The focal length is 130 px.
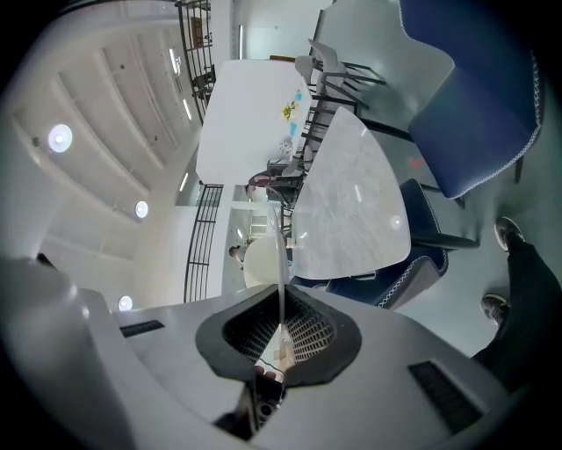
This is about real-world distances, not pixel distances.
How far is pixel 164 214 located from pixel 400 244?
6.486 metres

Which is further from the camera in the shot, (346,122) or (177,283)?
(177,283)

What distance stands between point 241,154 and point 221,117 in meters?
1.219

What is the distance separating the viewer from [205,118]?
7.861 ft

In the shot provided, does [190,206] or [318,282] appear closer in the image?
[318,282]

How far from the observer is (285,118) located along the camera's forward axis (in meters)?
1.367

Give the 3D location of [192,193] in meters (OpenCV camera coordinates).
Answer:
(-3.865, -1.197, 5.047)

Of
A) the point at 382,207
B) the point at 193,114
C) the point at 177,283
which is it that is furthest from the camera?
the point at 193,114

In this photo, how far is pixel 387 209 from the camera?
0.836 feet

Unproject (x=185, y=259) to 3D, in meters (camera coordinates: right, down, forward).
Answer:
(-3.345, 1.317, 3.924)

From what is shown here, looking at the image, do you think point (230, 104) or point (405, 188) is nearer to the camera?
point (405, 188)

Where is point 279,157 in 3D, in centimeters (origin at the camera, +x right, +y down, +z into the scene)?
(-8.5, -185.2, 364.8)

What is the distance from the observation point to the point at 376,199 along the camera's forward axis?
0.293m

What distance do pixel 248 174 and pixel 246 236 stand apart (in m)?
3.013

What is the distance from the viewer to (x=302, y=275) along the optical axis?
2.987 ft

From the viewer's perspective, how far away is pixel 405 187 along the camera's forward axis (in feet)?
1.455

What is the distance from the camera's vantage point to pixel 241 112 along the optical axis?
238.1cm

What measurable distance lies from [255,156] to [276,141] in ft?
2.719

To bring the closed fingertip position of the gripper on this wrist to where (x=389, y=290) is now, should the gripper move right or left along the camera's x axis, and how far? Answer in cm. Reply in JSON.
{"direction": "right", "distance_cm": 23.4}

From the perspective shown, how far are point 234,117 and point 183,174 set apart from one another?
4.216m

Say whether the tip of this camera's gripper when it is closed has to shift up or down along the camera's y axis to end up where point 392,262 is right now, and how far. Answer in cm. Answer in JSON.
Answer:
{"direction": "down", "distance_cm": 3.4}

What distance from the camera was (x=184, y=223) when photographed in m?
4.376

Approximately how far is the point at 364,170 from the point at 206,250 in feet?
16.047

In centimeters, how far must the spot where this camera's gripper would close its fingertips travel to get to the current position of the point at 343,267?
39.6

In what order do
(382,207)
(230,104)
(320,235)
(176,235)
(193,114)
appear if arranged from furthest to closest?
(193,114), (176,235), (230,104), (320,235), (382,207)

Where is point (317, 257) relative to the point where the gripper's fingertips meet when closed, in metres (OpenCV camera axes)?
(0.188, 0.136, 0.561)

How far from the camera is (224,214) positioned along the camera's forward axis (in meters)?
4.595
